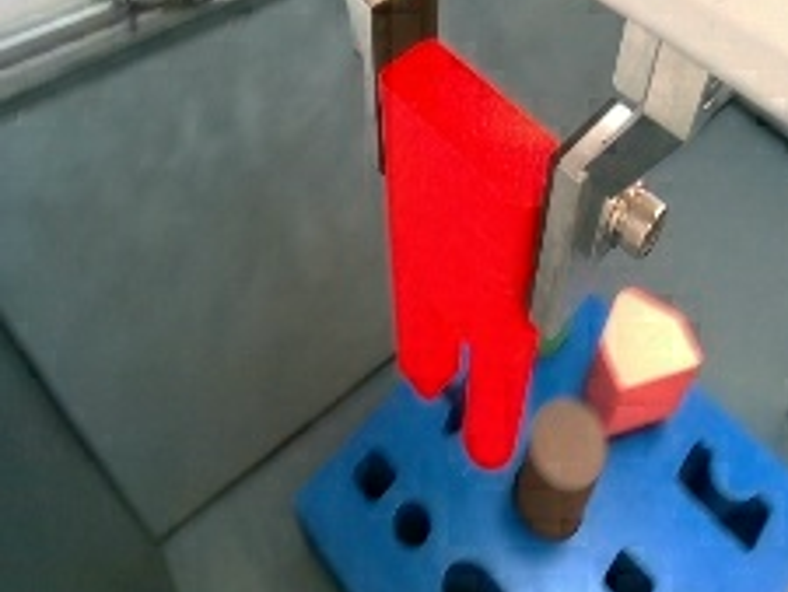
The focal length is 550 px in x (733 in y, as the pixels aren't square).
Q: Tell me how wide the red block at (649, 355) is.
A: ~52 mm
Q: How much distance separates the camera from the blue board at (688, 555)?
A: ~312 mm
